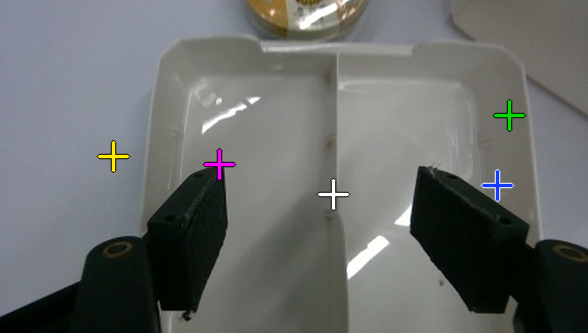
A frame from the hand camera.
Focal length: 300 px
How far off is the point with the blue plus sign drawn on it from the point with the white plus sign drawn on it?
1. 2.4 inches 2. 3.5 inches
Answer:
2.
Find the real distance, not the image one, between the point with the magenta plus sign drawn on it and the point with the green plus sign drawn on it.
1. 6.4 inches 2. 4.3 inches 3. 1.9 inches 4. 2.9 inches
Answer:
1.
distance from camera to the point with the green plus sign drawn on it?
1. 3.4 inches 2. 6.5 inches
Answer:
2.
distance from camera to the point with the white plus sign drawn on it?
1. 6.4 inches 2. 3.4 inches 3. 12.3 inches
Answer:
1.
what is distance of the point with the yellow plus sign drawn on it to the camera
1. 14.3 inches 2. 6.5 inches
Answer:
2.
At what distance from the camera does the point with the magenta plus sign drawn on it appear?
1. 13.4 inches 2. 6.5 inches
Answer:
2.
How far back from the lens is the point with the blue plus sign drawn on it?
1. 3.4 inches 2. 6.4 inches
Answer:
2.
